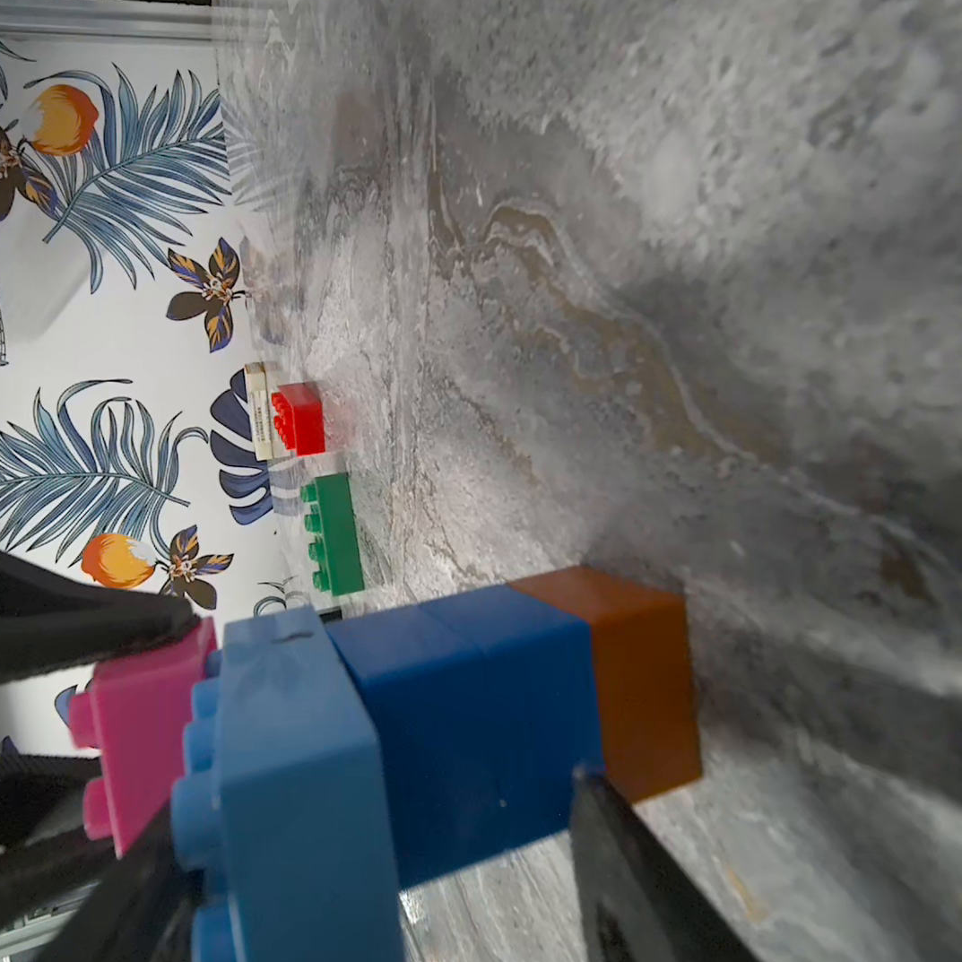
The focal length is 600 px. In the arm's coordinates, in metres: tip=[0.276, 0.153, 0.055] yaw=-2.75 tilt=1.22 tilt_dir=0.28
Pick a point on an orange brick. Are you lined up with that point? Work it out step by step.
Orange brick: at (645, 682)
Spot straight below the gripper: (674, 730)
Gap right in the image ≈ 0.003 m
Gap up in the image ≈ 0.015 m
Image right, in the arm's axes = (cos(yaw), sin(yaw)) = (cos(-2.75), sin(-2.75)) = (-0.924, -0.382)
Image up, in the arm's axes = (-sin(yaw), cos(yaw)) = (0.382, -0.924)
Move = gap right × image right + gap up × image up = 0.003 × (-0.924, -0.382) + 0.015 × (0.382, -0.924) = (0.003, -0.015) m
Goal = tip + move = (0.276, 0.153) + (0.003, -0.015) = (0.279, 0.138) m
Length of the move = √(0.003² + (-0.015)²) = 0.015 m
Lined up (within 0.02 m)? 0.015 < 0.02, so yes
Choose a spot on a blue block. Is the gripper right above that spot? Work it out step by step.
Blue block: at (458, 738)
Spot straight below the gripper: (674, 730)
Gap right in the image ≈ 0.003 m
Gap up in the image ≈ 0.014 m
Image right, in the arm's axes = (cos(yaw), sin(yaw)) = (cos(-2.75), sin(-2.75)) = (-0.924, -0.382)
Image up, in the arm's axes = (-sin(yaw), cos(yaw)) = (0.382, -0.924)
Move = gap right × image right + gap up × image up = 0.003 × (-0.924, -0.382) + 0.014 × (0.382, -0.924) = (0.003, -0.014) m
Goal = tip + move = (0.276, 0.153) + (0.003, -0.014) = (0.279, 0.139) m
Length of the move = √(0.003² + (-0.014)²) = 0.014 m
Lined up (within 0.02 m)? 0.014 < 0.02, so yes
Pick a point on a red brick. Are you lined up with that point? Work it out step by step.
Red brick: at (299, 418)
Spot straight below the gripper: (674, 730)
Gap right in the image ≈ -0.302 m
Gap up in the image ≈ -0.021 m, ignoring height (the point only appears above the landing spot because of the viewpoint)
Image right, in the arm's axes = (cos(yaw), sin(yaw)) = (cos(-2.75), sin(-2.75)) = (-0.924, -0.382)
Image up, in the arm's axes = (-sin(yaw), cos(yaw)) = (0.382, -0.924)
Move = gap right × image right + gap up × image up = -0.302 × (-0.924, -0.382) + (-0.021) × (0.382, -0.924) = (0.271, 0.135) m
Goal = tip + move = (0.276, 0.153) + (0.271, 0.135) = (0.547, 0.288) m
Length of the move = √(0.271² + 0.135²) = 0.303 m
Lined up (within 0.02 m)? 0.303 ≥ 0.02, so no
